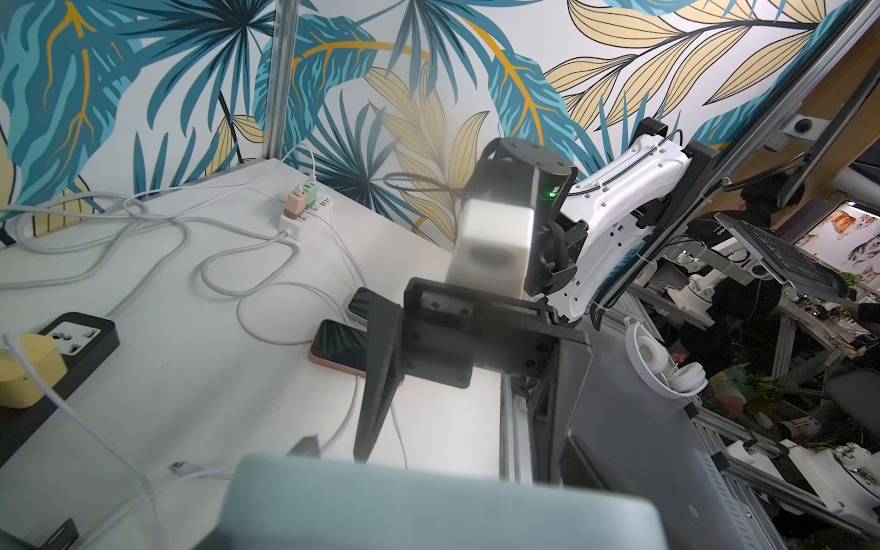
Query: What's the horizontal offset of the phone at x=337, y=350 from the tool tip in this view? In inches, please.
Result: 6.1 inches to the left to line up with the phone at x=337, y=350.
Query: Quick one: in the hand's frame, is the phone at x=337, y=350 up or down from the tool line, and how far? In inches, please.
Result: For the arm to point straight at the phone at x=337, y=350, its up/down shift in gripper coordinates is 8.7 inches down.
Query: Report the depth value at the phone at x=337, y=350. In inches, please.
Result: That's 18.5 inches.
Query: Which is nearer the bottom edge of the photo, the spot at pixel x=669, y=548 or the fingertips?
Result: The spot at pixel x=669, y=548 is nearer the bottom of the photo than the fingertips.
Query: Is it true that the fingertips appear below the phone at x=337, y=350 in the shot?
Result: Yes.
